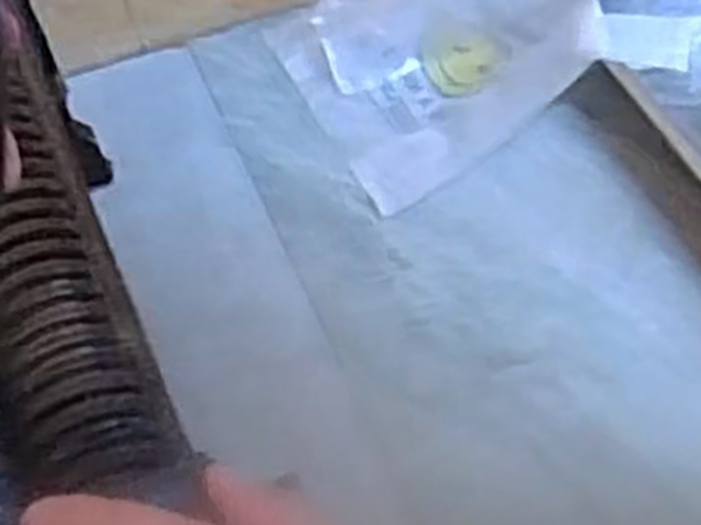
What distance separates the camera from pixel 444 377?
2.257 ft

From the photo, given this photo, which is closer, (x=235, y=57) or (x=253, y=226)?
(x=253, y=226)

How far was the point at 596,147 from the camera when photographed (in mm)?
782

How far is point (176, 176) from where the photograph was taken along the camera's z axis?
31.82 inches

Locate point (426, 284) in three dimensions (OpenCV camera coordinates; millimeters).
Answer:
(52, 15, 737)

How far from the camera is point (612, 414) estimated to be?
2.164 feet

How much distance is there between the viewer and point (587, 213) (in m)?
0.754

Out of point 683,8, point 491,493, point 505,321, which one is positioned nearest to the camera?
point 491,493

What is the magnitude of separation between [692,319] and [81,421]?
1.345 feet

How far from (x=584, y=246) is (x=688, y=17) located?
0.200m

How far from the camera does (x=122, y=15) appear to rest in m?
0.863

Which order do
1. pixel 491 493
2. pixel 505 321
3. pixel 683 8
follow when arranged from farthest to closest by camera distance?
pixel 683 8 → pixel 505 321 → pixel 491 493

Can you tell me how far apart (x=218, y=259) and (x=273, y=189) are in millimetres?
69

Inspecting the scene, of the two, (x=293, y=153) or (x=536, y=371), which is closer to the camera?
(x=536, y=371)

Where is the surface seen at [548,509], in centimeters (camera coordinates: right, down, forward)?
(11.9, 14.9, 63.9)

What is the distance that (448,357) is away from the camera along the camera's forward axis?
27.44 inches

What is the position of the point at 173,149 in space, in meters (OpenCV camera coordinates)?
(-0.122, -0.078, 0.822)

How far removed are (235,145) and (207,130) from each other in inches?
0.99

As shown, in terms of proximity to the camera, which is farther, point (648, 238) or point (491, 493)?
point (648, 238)

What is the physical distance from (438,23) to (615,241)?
8.84 inches

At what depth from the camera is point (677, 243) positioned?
0.730 meters

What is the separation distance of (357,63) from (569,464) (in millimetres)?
357

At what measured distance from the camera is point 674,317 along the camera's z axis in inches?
27.07
